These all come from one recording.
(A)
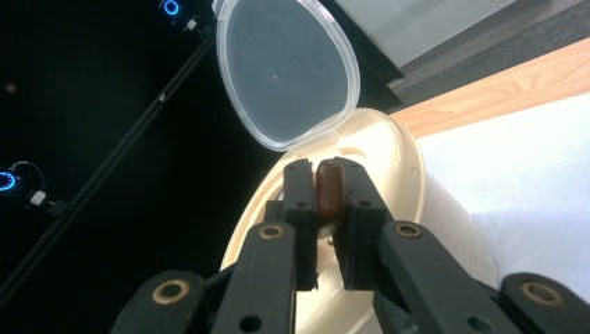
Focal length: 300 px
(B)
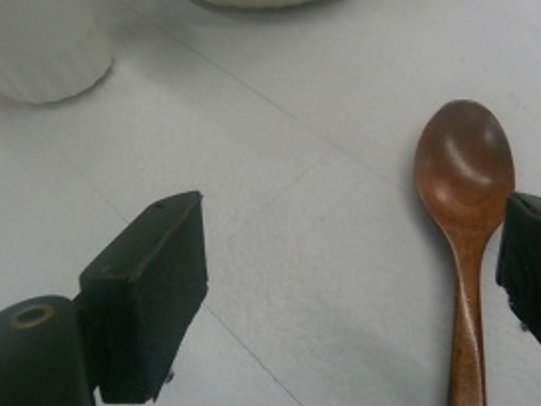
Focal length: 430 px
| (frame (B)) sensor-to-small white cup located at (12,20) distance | 19cm. |
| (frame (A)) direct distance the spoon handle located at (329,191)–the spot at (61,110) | 118cm. |
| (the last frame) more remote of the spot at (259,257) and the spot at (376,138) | The spot at (376,138). |
